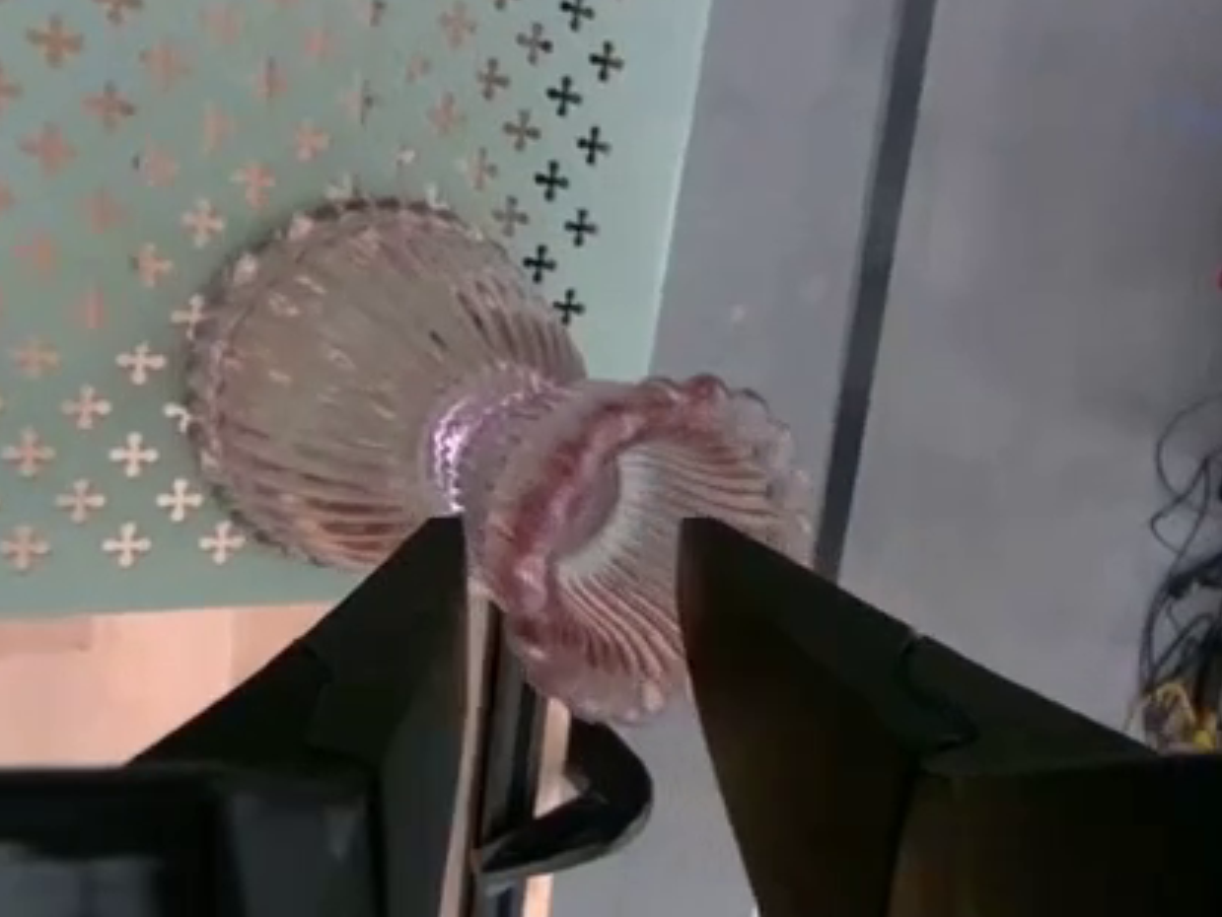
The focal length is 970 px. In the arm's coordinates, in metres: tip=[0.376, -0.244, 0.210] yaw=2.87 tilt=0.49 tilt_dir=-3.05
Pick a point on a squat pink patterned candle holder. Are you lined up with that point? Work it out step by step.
Squat pink patterned candle holder: pixel (397, 400)
Going straight down, the gripper lands at: (594, 572)
Gap right in the image ≈ -0.005 m
Gap up in the image ≈ 0.012 m
Image right, in the arm's axes = (cos(yaw), sin(yaw)) = (cos(2.87), sin(2.87)) = (-0.963, 0.268)
Image up, in the arm's axes = (-sin(yaw), cos(yaw)) = (-0.268, -0.963)
Move = gap right · image right + gap up · image up = -0.005 · (-0.963, 0.268) + 0.012 · (-0.268, -0.963) = (0.002, -0.013) m
Goal = tip + move = (0.376, -0.244) + (0.002, -0.013) = (0.378, -0.257) m
Length of the move = √(0.002² + (-0.013)²) = 0.013 m
Lined up (within 0.02 m)? 0.013 < 0.02, so yes
